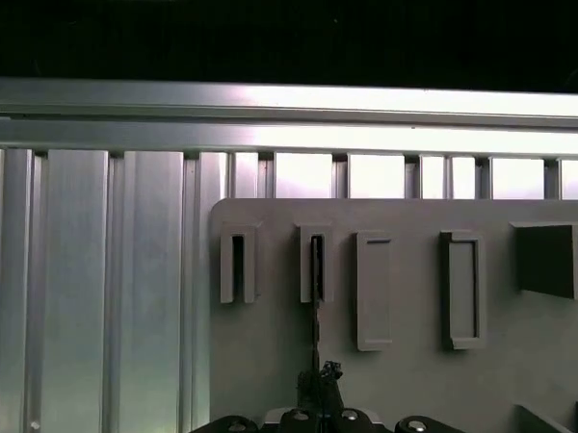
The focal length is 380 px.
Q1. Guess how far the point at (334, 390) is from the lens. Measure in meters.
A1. 0.142 meters

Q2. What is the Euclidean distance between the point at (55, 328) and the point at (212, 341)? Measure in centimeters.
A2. 8.3 centimeters

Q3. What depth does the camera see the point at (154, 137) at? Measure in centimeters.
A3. 20.2 centimeters

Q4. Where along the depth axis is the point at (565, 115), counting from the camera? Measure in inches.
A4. 8.4 inches

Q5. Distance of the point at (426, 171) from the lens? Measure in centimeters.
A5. 20.9 centimeters

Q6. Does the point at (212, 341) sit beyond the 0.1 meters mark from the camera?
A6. yes

